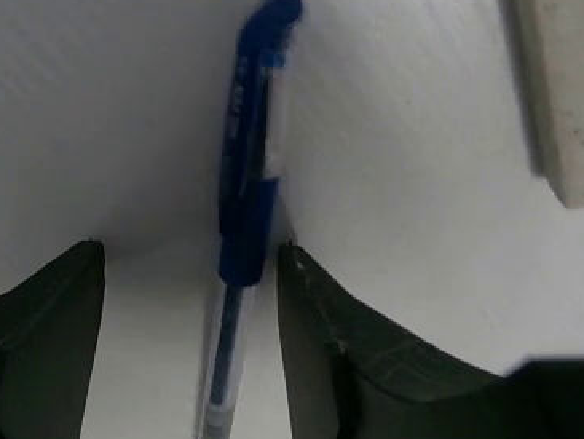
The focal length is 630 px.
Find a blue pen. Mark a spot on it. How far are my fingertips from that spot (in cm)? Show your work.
Where the fingertips would meet: at (187, 258), depth ~ 14.9 cm
Blue pen: at (251, 146), depth ~ 12.9 cm
Forward = object depth - fingertip depth = 12.9 - 14.9 = -2.0 cm
Right of the fingertips ~ 1.4 cm
Down from the fingertips ~ -2.5 cm
Distance = sqrt(forward**2 + right**2 + down**2) = sqrt((-2.0)**2 + 1.4**2 + (-2.5)**2) = 3.5 cm
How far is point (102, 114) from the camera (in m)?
0.131
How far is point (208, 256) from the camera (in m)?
0.152
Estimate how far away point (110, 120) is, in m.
0.132
